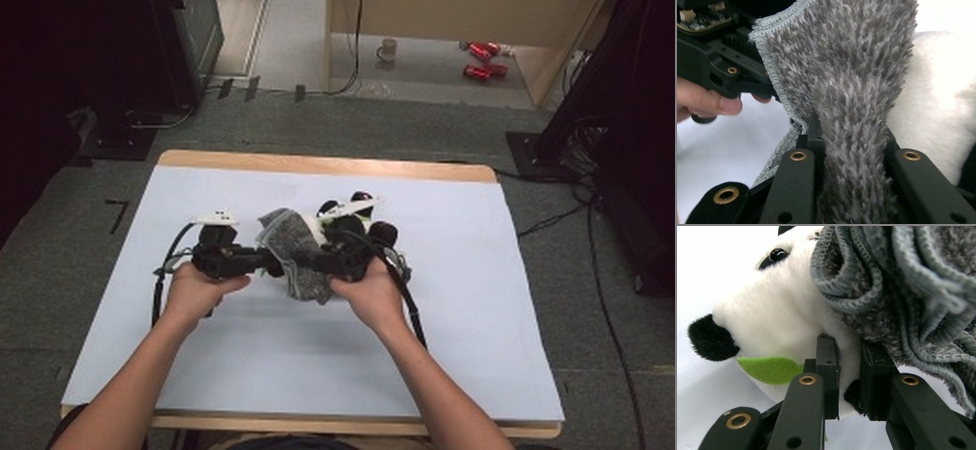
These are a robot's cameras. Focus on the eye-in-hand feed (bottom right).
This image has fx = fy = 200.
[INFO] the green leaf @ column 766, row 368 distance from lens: 0.116 m
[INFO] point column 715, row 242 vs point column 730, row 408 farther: point column 715, row 242
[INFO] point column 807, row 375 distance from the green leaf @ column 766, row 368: 0.052 m
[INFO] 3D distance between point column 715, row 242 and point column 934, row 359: 0.279 m
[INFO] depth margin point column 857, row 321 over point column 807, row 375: 0.025 m
